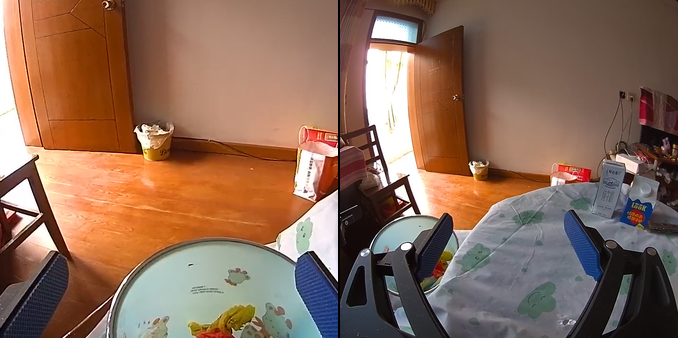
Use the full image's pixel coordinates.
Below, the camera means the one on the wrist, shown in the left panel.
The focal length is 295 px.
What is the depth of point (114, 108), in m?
1.783
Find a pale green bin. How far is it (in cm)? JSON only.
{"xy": [132, 289], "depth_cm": 27.2}
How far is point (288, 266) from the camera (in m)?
0.302
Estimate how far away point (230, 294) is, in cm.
36.3
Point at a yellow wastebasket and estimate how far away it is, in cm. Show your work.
Pixel: (155, 142)
Edges: (154, 124), (154, 161)
Size in pixels = 161 − 124 = 37 px
Real size ≈ 23.1 cm
Depth = focal length × real size / size in pixels = 295 × 23.1 / 37 = 184.2 cm
